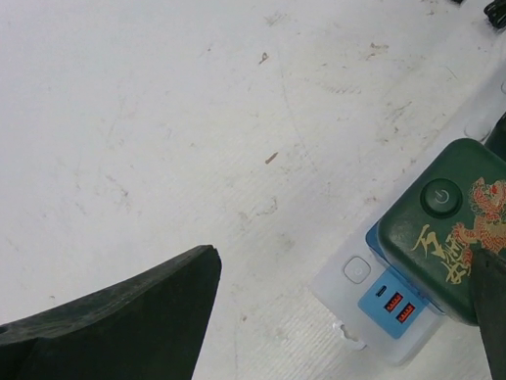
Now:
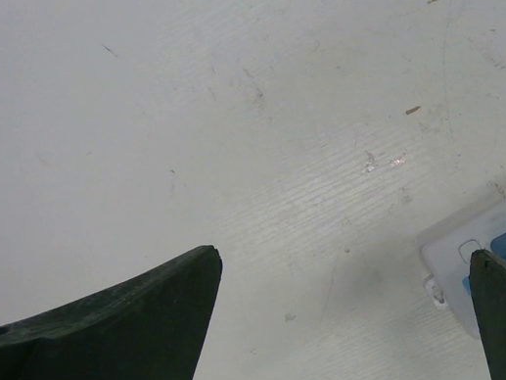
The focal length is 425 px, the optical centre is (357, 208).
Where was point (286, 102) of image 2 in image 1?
[151, 192]
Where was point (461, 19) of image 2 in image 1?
[293, 65]
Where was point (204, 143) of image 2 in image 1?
[79, 258]
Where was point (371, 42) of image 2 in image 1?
[217, 113]
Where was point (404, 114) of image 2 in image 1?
[264, 164]
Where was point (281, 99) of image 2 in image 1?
[146, 191]
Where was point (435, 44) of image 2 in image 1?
[275, 94]
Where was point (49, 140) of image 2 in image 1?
out of view
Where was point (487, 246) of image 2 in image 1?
[372, 257]
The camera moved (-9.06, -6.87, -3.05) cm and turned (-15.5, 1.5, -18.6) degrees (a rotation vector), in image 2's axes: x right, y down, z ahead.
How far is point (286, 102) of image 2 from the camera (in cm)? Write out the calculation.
Same point in image 1: (151, 192)
Lens distortion: small
Corrected for the turn = (151, 192) rotated by (15.5, -1.5, 18.6) degrees = (159, -1)
Disparity in x = 159 - 286 = -127 px
Pixels from centre = 159 - 357 = -198 px
Depth = (focal length * move right - pixels from centre * move ahead) / disparity = (425 * (-9.06) - (-198) * (-3.05)) / (-127) = (-3850.5 - 603.9) / (-127) = -4454.4 / (-127) = 35.1 cm
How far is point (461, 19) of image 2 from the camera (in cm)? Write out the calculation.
Same point in image 1: (293, 65)
Lens distortion: small
Corrected for the turn = (293, 65) rotated by (15.5, -1.5, 18.6) degrees = (348, -96)
Disparity in y = -96 - 19 = -115 px
Pixels from centre = -96 - 208 = -304 px
Depth = (focal length * move down - pixels from centre * move ahead) / disparity = (425 * (-6.87) - (-304) * (-3.05)) / (-115) = (-2919.75 - 927.2) / (-115) = -3846.95 / (-115) = 33.5 cm
